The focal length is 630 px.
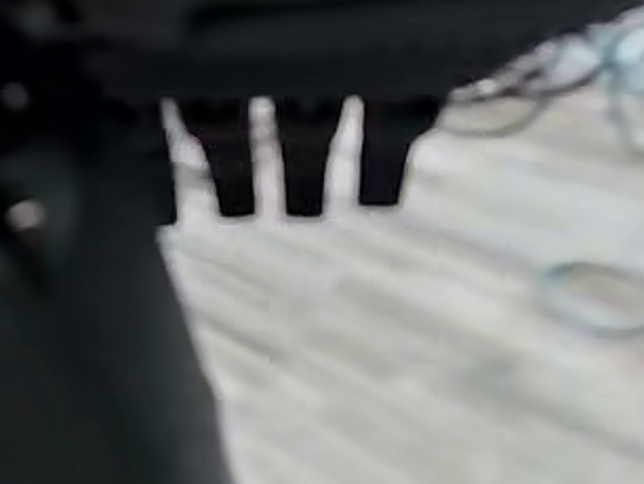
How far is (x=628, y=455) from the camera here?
565mm

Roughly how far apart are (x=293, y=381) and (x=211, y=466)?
595mm

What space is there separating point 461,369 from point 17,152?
61.6 cm

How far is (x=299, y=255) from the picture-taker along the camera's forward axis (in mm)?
776

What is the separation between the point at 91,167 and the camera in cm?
7.7

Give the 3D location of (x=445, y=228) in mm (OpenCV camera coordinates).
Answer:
(143, -18, 739)

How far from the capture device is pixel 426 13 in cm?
6.2

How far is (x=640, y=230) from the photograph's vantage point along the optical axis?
0.670m

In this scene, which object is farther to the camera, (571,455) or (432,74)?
(571,455)

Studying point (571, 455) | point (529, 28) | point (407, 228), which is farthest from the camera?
point (407, 228)

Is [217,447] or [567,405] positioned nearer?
[217,447]

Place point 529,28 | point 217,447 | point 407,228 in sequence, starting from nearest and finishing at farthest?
point 529,28
point 217,447
point 407,228

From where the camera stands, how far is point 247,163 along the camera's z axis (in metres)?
0.114

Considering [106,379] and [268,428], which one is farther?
[268,428]

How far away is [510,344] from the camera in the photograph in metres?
0.645

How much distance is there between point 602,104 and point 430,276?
0.986 feet

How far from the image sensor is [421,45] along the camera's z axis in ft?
0.220

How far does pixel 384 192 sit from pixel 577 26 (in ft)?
0.201

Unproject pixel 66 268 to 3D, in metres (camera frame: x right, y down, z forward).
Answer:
(-0.031, 0.003, 0.077)

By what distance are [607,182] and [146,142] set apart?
28.02 inches

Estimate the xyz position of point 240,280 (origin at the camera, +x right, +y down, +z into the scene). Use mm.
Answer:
(-99, 46, 784)

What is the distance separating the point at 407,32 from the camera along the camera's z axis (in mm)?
65
